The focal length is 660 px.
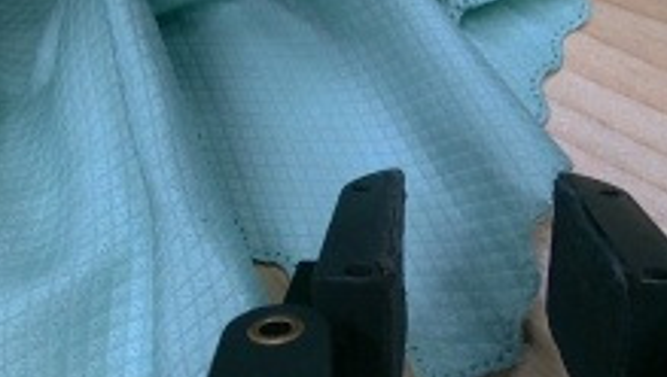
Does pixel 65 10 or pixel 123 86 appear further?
pixel 65 10

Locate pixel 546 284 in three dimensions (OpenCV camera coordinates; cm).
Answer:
(3.3, 1.5, 9.8)

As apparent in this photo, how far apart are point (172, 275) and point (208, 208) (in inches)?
0.52

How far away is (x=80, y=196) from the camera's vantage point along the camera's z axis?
0.412 feet

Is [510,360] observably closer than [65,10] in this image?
Yes

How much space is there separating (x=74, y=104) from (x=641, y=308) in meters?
0.113

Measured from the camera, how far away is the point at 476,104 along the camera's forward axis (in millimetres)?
118

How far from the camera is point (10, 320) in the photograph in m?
0.111

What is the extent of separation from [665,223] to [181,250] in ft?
0.283

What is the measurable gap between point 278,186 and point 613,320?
0.070 meters

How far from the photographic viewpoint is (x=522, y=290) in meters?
0.098

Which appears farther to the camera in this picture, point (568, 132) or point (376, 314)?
point (568, 132)

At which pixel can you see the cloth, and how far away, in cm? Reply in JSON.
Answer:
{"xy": [159, 147], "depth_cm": 12.2}

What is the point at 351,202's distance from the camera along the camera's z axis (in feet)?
0.295

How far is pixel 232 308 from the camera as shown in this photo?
10.5 centimetres

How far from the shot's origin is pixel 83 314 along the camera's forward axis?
11.3 centimetres

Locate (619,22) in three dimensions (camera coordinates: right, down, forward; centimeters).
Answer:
(6.3, -3.7, 13.9)

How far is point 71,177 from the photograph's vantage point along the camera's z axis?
0.425 feet
